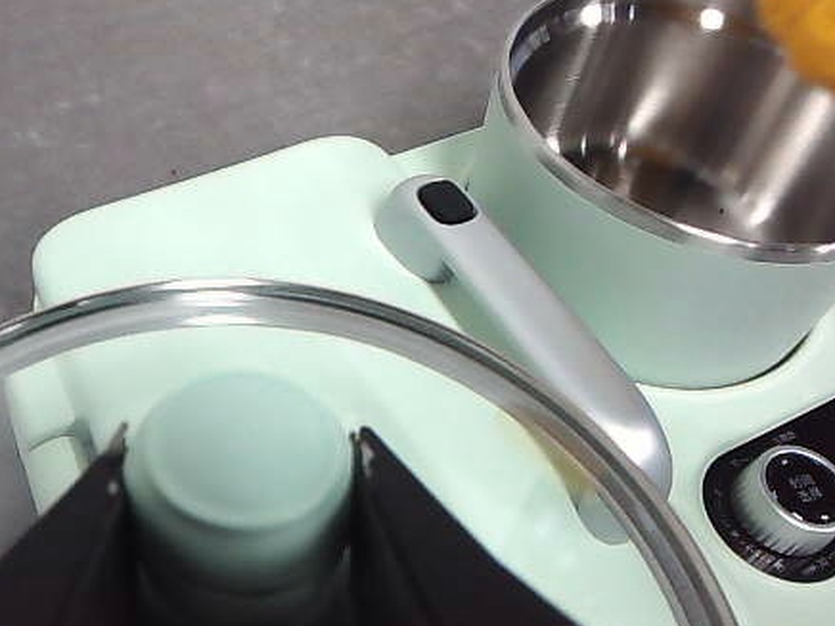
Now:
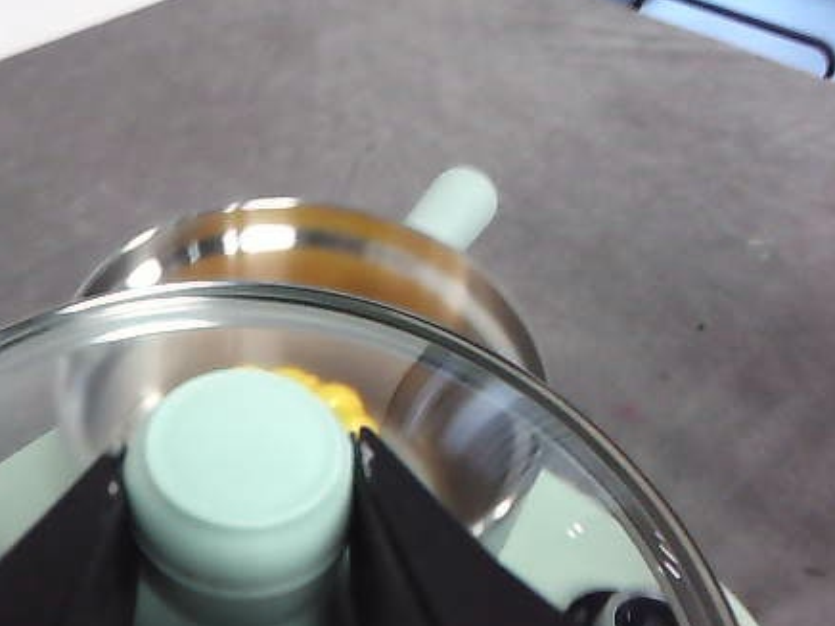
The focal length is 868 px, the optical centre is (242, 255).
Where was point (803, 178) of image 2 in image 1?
out of view
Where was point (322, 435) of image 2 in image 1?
moved
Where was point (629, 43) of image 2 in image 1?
out of view
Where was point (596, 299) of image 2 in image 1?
out of view
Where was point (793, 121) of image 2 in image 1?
out of view
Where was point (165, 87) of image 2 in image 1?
out of view
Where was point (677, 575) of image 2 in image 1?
moved
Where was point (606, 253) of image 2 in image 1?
out of view
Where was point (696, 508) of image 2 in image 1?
out of view
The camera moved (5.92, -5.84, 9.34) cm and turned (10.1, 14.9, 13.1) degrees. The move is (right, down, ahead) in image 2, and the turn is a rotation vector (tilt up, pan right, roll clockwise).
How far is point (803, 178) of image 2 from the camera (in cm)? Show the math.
Match in image 1: out of view, so can't triangulate
Depth by eye ≈ 61.8 cm
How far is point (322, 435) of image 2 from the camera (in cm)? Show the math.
Match in image 1: it moved, so can't triangulate
Depth by eye ≈ 10.9 cm
